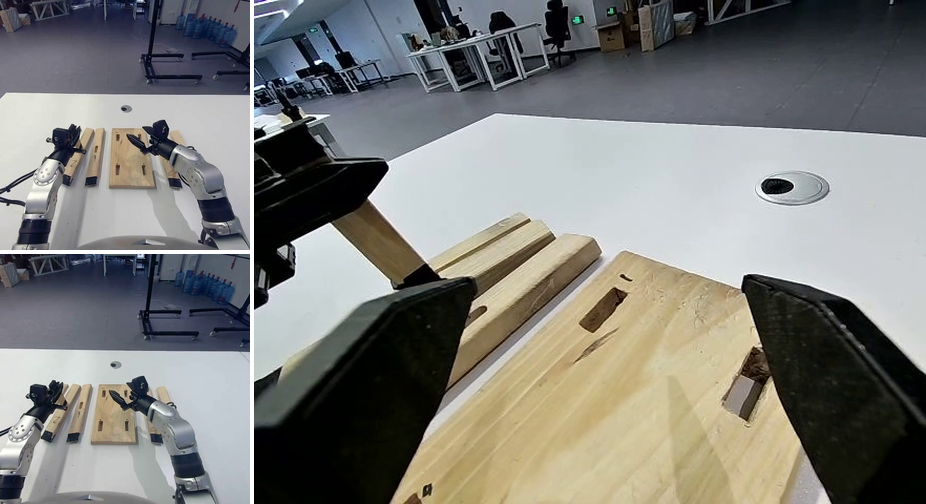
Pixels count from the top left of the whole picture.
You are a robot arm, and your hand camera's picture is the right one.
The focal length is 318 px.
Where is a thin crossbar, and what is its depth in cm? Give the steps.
Location: (380, 245)
Endpoints: (364, 256), (395, 228)
Apparent size = sqrt((395 - 364)**2 + (256 - 228)**2) = 42 px
Physical size ~ 2.8 cm
Distance from the camera = focal length * physical size / apparent size = 318 * 2.8 / 42 = 21.2 cm
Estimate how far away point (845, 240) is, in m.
0.221
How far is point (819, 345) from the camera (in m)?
0.064
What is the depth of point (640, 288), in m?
0.192
